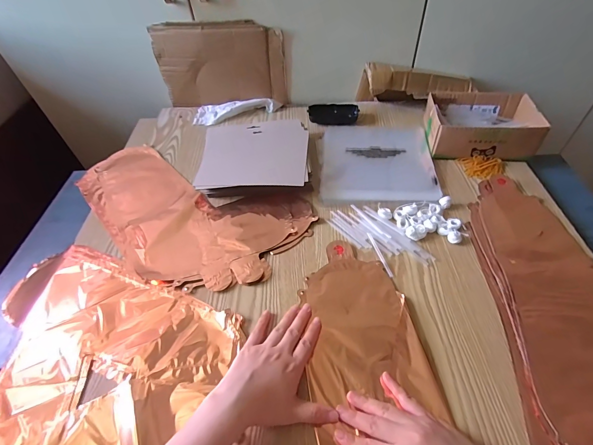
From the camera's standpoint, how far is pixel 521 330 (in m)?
0.40

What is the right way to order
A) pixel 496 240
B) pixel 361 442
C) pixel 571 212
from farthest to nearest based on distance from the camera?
pixel 571 212 > pixel 496 240 > pixel 361 442

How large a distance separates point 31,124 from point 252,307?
103.1 centimetres

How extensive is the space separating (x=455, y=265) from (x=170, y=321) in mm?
408

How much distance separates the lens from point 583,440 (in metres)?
0.32

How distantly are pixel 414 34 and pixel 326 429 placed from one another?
741mm

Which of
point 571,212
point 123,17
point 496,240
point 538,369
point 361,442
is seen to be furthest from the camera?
point 123,17

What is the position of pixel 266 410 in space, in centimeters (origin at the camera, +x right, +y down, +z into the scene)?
(-3.0, 18.9, 32.2)

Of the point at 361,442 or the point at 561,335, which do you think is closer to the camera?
the point at 361,442

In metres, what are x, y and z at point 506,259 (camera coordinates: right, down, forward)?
(0.303, 0.053, 0.461)

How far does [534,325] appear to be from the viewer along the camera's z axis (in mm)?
396

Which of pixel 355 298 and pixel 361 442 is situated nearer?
pixel 361 442

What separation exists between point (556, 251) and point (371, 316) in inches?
11.42

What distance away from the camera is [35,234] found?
0.57 metres

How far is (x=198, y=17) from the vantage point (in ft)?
2.12

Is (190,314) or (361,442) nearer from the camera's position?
(361,442)

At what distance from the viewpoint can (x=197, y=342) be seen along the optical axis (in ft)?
1.34

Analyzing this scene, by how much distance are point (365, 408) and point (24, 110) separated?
121.6 cm

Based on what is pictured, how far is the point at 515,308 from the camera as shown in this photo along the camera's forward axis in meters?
0.41

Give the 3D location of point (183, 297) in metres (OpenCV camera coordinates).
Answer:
(-0.160, 0.106, 0.452)

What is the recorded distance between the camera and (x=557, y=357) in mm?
371

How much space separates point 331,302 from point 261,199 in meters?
0.23

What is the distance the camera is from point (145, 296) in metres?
0.46
